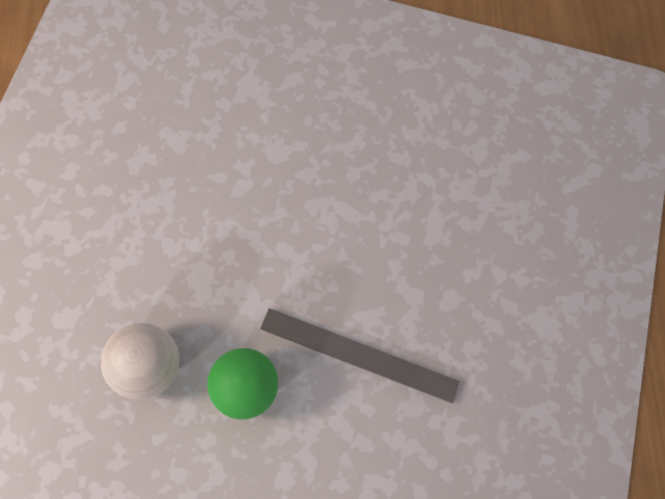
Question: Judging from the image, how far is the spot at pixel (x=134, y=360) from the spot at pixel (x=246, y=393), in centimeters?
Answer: 6.3 centimeters

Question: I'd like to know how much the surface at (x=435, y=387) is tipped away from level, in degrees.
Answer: 0 deg

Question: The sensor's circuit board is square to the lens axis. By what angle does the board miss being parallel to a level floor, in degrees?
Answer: 19 deg

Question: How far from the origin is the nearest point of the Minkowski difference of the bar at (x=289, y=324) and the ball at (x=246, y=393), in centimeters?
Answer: 2.0 centimeters

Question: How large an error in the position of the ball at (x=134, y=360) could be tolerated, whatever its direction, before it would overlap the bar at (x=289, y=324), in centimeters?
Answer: 5.1 centimeters

